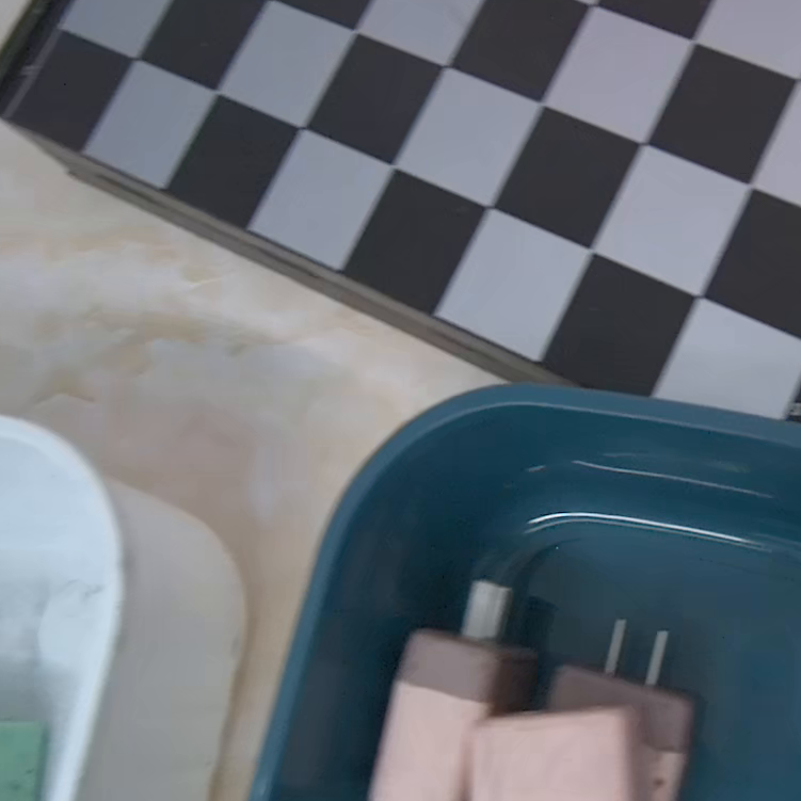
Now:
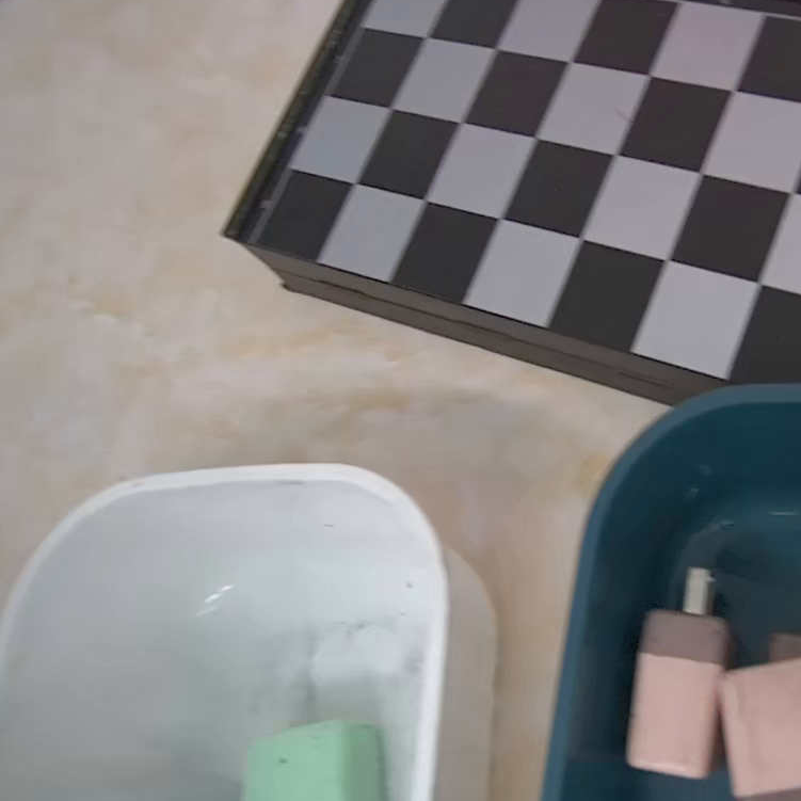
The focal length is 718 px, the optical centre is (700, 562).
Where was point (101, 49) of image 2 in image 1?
out of view
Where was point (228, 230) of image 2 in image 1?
out of view
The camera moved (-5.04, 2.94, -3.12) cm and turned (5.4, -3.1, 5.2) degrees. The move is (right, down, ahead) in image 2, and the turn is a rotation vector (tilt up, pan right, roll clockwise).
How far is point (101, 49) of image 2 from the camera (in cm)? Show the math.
In image 1: out of view, so can't triangulate
Estimated depth ~ 43.4 cm
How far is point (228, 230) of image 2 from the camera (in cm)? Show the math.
In image 1: out of view, so can't triangulate
Estimated depth ~ 32.3 cm
